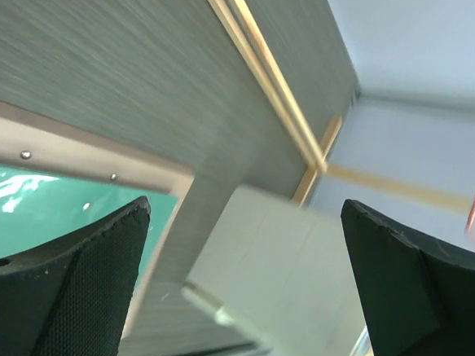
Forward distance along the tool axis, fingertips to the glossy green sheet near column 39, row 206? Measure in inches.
2.8 inches

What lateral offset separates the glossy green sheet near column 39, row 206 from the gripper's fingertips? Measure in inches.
7.4 inches left

